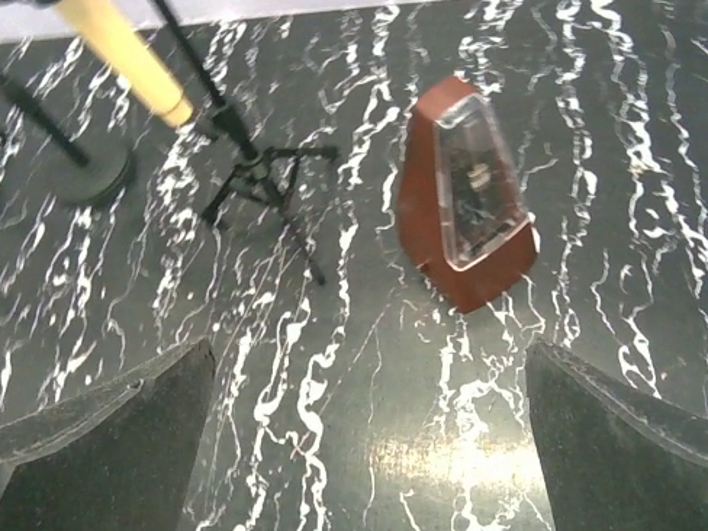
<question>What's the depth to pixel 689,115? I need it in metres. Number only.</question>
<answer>0.553</answer>
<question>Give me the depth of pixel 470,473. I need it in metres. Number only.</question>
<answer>0.442</answer>
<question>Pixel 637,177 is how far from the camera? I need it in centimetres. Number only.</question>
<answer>53.3</answer>
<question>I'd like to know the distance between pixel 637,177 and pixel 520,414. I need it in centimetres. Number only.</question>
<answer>25.7</answer>
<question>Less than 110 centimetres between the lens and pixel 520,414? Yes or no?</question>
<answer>yes</answer>
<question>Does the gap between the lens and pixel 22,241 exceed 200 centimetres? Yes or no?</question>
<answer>no</answer>
